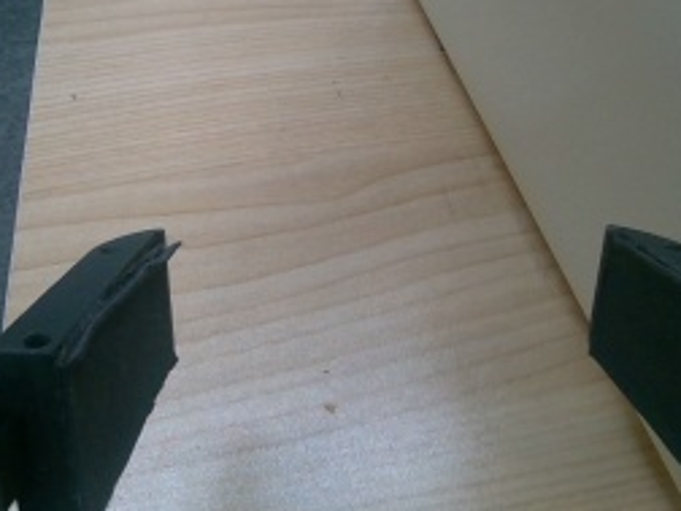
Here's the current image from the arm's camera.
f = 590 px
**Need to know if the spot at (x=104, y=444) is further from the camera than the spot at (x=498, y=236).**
No

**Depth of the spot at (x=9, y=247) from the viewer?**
87 cm

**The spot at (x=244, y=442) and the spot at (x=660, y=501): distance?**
9 cm

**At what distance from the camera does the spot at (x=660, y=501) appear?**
13 cm

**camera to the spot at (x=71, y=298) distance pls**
7 cm

